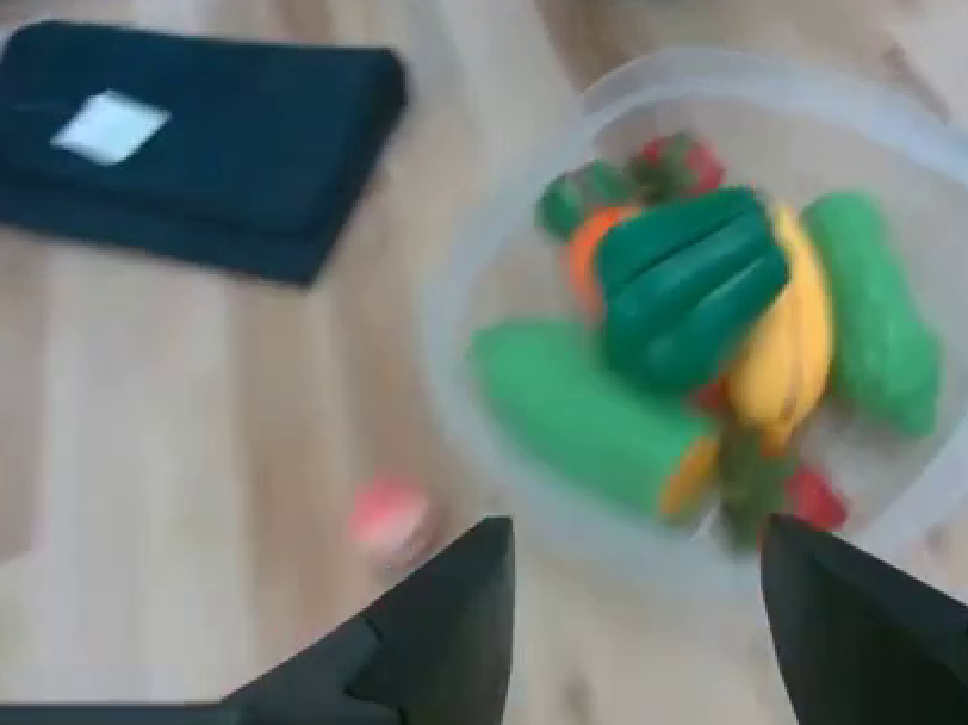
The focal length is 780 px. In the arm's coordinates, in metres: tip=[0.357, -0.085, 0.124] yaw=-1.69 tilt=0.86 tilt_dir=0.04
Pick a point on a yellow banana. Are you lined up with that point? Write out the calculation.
Yellow banana: pixel (780, 373)
Where the gripper would land if lowered straight down: (692, 689)
Offset right in the image ≈ 0.034 m
Offset up in the image ≈ 0.082 m
Image right, in the arm's axes = (cos(yaw), sin(yaw)) = (cos(-1.69), sin(-1.69)) = (-0.119, -0.993)
Image up, in the arm's axes = (-sin(yaw), cos(yaw)) = (0.993, -0.119)
Move = offset right × image right + offset up × image up = 0.034 × (-0.119, -0.993) + 0.082 × (0.993, -0.119) = (0.077, -0.044) m
Target = tip + move = (0.357, -0.085) + (0.077, -0.044) = (0.434, -0.129) m
Length of the move = √(0.077² + (-0.044)²) = 0.089 m
Lined up (within 0.02 m)? 0.089 ≥ 0.02, so no
